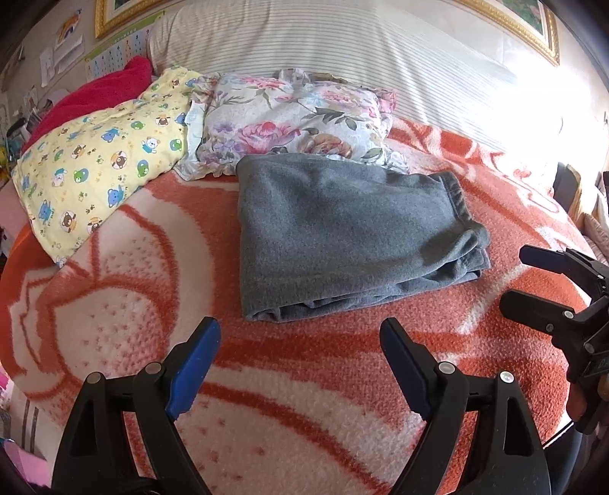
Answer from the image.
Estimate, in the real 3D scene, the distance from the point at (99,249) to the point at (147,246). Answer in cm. 9.9
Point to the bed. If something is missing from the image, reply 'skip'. (305,399)
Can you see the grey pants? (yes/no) yes
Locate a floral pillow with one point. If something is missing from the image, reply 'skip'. (293,117)
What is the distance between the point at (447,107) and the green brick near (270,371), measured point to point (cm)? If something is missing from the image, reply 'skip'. skip
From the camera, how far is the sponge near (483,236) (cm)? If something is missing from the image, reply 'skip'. skip
